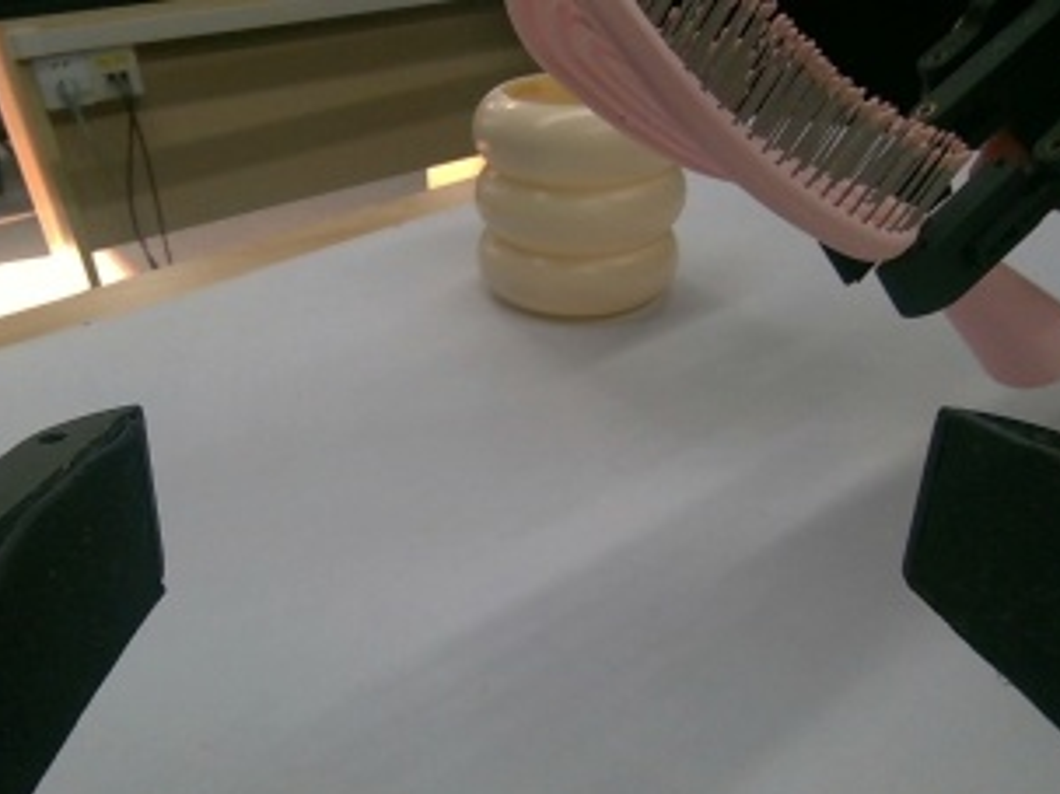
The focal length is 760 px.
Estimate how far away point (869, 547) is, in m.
0.244
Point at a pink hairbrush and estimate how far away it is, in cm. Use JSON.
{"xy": [704, 78], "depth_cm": 15.7}
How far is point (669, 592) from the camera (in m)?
0.234
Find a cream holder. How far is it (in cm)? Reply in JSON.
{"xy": [582, 197], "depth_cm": 34.0}
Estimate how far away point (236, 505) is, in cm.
28.2
